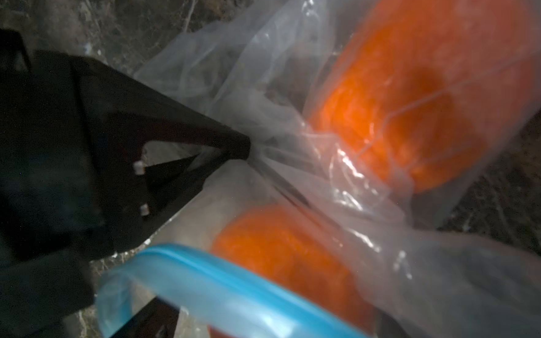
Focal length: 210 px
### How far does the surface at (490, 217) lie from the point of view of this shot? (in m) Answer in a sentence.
The z-distance from the camera to the surface at (490, 217) is 0.109 meters.

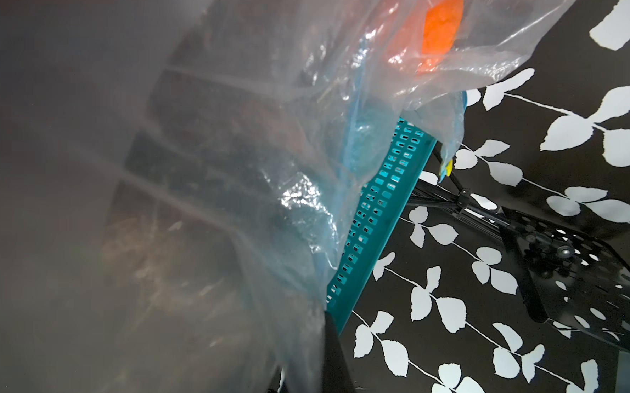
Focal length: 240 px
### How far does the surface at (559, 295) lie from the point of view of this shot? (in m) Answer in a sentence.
The z-distance from the camera to the surface at (559, 295) is 0.524 meters.

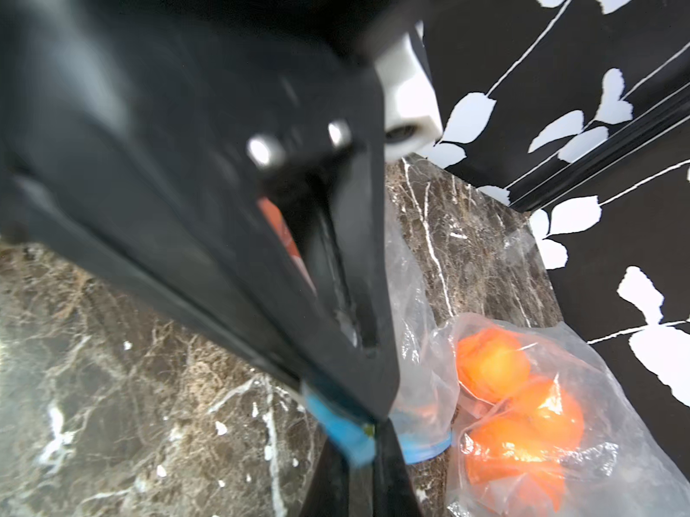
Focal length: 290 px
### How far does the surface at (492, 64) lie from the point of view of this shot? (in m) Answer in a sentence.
The z-distance from the camera to the surface at (492, 64) is 0.423 meters.

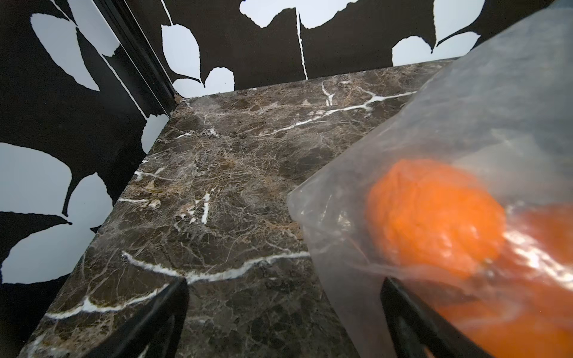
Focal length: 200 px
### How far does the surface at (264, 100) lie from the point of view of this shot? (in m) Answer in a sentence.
The z-distance from the camera to the surface at (264, 100) is 0.351 meters.

